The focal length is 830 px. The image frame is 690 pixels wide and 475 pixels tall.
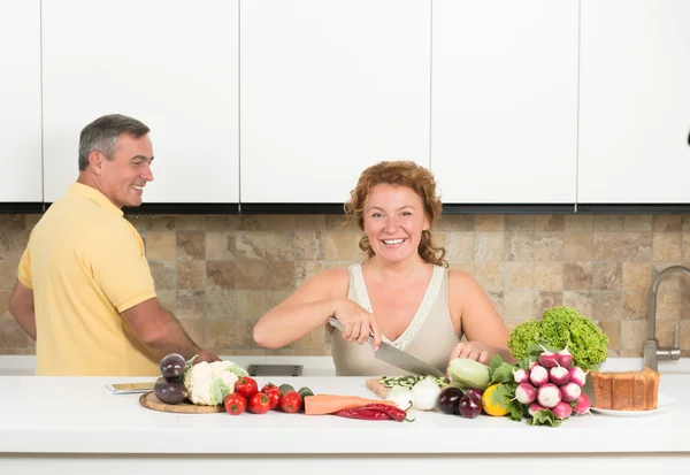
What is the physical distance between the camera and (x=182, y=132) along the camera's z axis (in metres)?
2.72

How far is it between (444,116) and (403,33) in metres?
0.30

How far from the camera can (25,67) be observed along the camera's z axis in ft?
8.90

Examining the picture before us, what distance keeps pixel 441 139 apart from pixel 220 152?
728 millimetres

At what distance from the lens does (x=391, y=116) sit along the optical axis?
2.73 metres

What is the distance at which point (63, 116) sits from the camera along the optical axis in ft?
8.93

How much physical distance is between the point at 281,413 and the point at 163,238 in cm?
175

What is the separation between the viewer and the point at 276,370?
301 centimetres

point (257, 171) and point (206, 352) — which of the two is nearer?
point (206, 352)

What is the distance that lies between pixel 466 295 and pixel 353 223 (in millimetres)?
978

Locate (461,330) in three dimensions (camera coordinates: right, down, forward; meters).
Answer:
(0.32, 0.26, 2.30)

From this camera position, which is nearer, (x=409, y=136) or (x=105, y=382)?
(x=105, y=382)

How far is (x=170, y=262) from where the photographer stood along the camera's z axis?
10.4 feet

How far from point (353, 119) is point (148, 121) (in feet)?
2.20

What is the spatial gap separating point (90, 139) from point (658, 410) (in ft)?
5.42

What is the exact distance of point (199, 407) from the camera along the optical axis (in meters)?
1.54

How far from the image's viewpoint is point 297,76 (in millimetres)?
2721

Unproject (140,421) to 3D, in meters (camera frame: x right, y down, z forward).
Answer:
(-0.36, 0.33, 1.47)

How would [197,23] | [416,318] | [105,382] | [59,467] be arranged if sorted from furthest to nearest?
[197,23], [416,318], [105,382], [59,467]

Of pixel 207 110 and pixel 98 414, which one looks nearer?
pixel 98 414

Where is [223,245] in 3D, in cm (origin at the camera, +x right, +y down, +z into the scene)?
(-46, 3, 317)

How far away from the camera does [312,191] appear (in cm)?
274

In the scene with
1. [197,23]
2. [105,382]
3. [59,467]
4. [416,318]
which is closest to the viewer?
[59,467]
